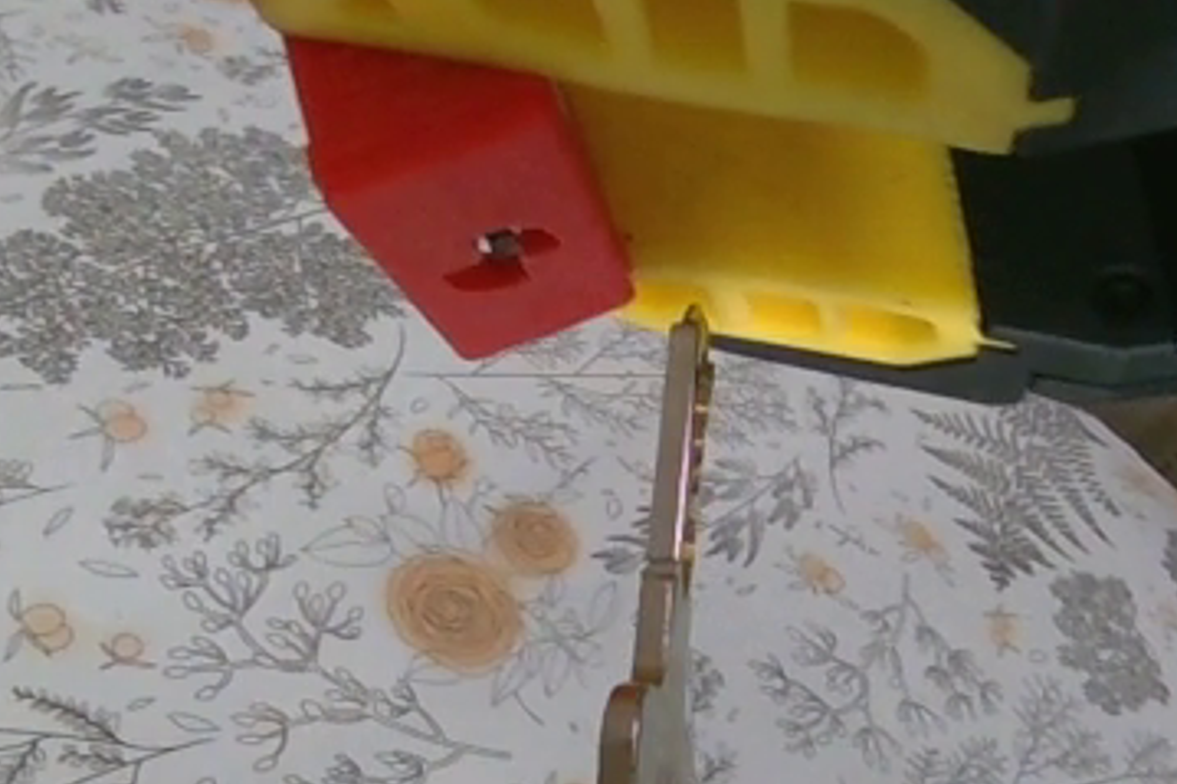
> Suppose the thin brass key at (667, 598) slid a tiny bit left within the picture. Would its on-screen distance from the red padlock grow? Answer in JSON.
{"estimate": "no"}
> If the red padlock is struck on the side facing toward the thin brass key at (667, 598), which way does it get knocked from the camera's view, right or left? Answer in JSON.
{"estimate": "left"}
